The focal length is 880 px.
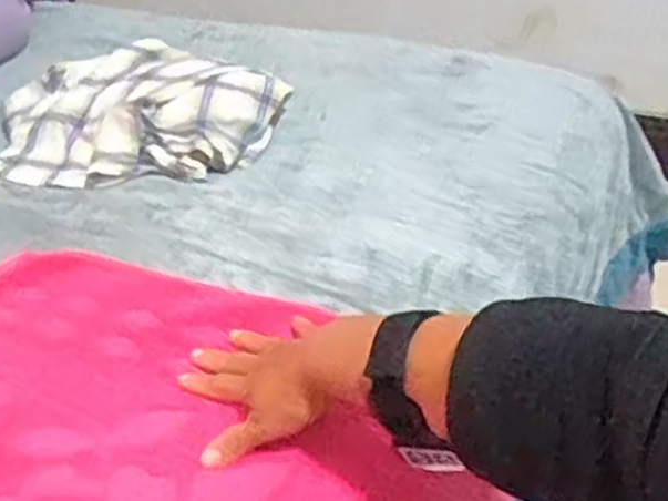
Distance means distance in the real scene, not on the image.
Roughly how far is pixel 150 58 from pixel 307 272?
0.379 metres

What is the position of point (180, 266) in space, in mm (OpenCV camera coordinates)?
(-127, 13, 722)

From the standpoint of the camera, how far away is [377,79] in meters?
0.958

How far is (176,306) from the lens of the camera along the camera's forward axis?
68.3 centimetres

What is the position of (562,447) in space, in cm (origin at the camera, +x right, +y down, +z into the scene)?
(9.7, 8.3, 38.0)

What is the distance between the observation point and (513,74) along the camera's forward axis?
0.939m

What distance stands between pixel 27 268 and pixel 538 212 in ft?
1.450

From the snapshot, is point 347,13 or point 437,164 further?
point 347,13

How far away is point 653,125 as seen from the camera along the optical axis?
1.722m

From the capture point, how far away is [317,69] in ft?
3.179

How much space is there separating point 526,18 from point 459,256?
103.0 centimetres

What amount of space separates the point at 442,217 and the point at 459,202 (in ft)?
0.102

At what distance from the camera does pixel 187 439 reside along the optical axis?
0.583 m

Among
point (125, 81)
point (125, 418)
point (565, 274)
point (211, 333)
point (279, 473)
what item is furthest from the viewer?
point (125, 81)

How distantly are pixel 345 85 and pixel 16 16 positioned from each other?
43.0 cm

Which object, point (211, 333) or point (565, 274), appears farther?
point (565, 274)

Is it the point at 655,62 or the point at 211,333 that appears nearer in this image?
the point at 211,333

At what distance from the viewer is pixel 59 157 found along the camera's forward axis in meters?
0.873

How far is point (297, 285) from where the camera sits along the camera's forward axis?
69.9cm

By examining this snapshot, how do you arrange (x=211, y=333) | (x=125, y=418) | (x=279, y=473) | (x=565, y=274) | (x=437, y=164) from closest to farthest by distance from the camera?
1. (x=279, y=473)
2. (x=125, y=418)
3. (x=211, y=333)
4. (x=565, y=274)
5. (x=437, y=164)

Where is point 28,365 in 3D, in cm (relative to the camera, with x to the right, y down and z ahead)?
(-22.8, 8.6, 64.9)

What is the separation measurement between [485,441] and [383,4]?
1458 millimetres

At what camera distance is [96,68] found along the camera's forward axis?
951 millimetres
